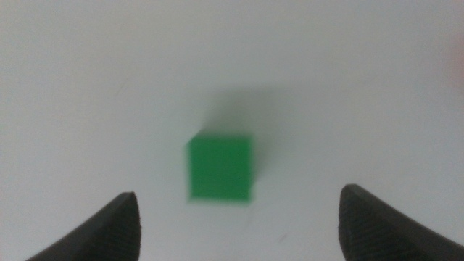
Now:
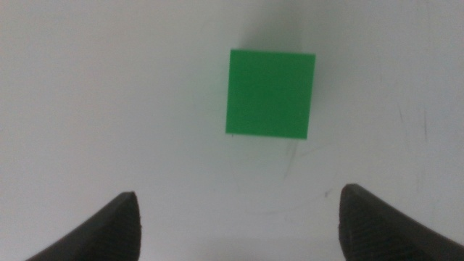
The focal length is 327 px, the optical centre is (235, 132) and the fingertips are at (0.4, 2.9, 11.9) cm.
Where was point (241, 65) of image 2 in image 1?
[200, 149]
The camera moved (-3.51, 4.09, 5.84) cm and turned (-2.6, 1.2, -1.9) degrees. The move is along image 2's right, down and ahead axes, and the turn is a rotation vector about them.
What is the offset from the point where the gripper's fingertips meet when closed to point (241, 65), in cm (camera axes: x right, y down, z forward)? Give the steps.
In image 1: (200, 149)
Lens distortion: small
Without the rotation = (200, 149) rotated by (2.6, -1.2, 1.9) degrees = (193, 133)
Parallax in y = 133 - 65 = 68 px
Pixels from centre = 133 - 132 = 1 px
Depth = (focal length * move down - pixels from centre * move ahead) / parallax = (327 * 4.09 - 1 * 5.84) / 68 = (1337.43 - 5.84) / 68 = 1331.59 / 68 = 19.6 cm
Right of the camera = (x - centre x) * depth / focal length = (241 - 235) * 19.6 / 327 = 0.4 cm
Down from the camera = (y - centre y) * depth / focal length = (65 - 132) * 19.6 / 327 = -4.0 cm
Offset = (right, down, depth) - fingertips = (0.4, -4.0, 19.6) - (0.4, 2.9, 11.9) = (0.0, -6.9, 7.7) cm
Between the fingers? no
